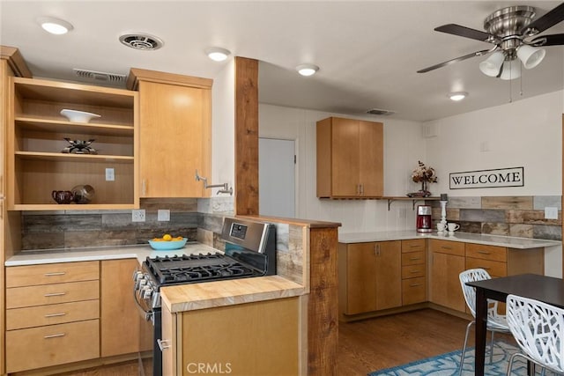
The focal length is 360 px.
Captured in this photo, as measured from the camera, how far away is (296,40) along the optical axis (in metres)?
2.31

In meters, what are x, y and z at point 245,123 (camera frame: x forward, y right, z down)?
(2.65, -0.27, -0.47)

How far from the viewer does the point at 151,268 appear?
2.21 m

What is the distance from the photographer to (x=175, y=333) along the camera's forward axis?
1.55 meters

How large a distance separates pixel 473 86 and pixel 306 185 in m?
1.95

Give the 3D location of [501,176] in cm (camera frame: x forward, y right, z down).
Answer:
(404, 245, -13)

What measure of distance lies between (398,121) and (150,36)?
3.52 m

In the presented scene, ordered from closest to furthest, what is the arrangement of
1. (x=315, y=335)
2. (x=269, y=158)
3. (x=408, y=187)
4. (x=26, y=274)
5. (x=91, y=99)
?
(x=315, y=335)
(x=26, y=274)
(x=91, y=99)
(x=269, y=158)
(x=408, y=187)

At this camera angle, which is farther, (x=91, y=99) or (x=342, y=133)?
(x=342, y=133)

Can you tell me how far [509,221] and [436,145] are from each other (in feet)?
4.47

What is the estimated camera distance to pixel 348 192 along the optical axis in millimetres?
4141

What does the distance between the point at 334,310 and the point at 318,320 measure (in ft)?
0.34

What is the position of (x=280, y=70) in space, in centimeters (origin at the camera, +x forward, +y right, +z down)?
(291, -1, -94)

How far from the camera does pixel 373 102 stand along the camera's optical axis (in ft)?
12.9

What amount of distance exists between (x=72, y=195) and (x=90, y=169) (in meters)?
0.34

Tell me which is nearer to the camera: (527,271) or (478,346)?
(478,346)

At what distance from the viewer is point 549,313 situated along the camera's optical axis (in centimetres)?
178

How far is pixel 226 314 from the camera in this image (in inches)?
65.0

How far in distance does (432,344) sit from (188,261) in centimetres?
231

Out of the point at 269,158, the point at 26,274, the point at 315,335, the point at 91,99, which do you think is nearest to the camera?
the point at 315,335

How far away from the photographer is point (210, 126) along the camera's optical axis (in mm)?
3148

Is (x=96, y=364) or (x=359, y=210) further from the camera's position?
(x=359, y=210)

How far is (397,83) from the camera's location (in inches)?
128
